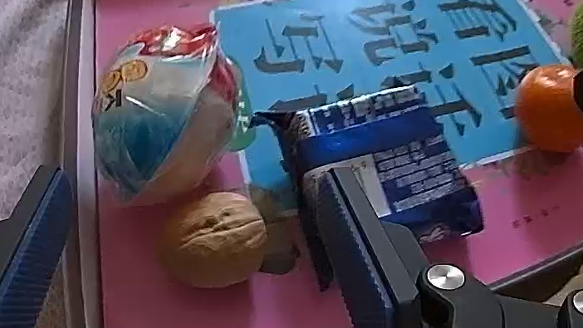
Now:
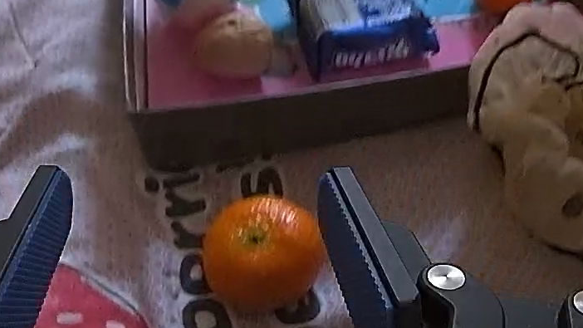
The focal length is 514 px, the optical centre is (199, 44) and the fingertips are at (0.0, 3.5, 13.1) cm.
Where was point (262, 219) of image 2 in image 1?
out of view
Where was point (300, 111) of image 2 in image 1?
out of view
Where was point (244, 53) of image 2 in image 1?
[229, 265]
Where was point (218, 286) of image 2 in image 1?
out of view
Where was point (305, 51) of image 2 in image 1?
[308, 235]
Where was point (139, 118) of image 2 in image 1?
out of view
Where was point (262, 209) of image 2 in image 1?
out of view
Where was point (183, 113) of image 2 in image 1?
out of view
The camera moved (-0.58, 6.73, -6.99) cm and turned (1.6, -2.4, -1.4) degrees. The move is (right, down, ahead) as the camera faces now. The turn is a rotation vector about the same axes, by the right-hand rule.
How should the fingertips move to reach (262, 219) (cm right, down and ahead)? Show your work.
In image 1: out of view, so can't triangulate
Estimated depth ≈ 15.7 cm
Right of the camera ≈ 2.0 cm
Down from the camera ≈ 5.6 cm
Offset = (right, down, depth) - fingertips = (2.0, 5.6, 15.7) - (0.0, 3.5, 13.1) = (2.0, 2.1, 2.6) cm
Would the fingertips close on that exact spot? no
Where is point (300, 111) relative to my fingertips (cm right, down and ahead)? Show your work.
In image 1: out of view, so can't triangulate
Estimated depth ≈ 19.0 cm
Right of the camera = (x - centre x) × depth / focal length = (300 - 199) × 19.0 / 514 = 3.7 cm
Down from the camera = (y - centre y) × depth / focal length = (111 - 44) × 19.0 / 514 = 2.5 cm
Offset = (right, down, depth) - fingertips = (3.7, 2.5, 19.0) - (0.0, 3.5, 13.1) = (3.7, -1.0, 5.9) cm
Would the fingertips close on that exact spot? no
